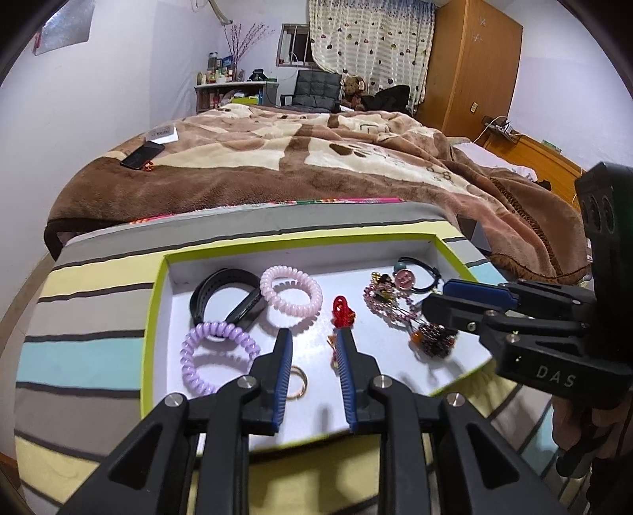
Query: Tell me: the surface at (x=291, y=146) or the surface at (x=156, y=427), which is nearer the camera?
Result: The surface at (x=156, y=427).
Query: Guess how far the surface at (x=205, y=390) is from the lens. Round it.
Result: 13 centimeters.
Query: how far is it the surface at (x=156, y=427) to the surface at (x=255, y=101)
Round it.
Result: 239 centimeters.
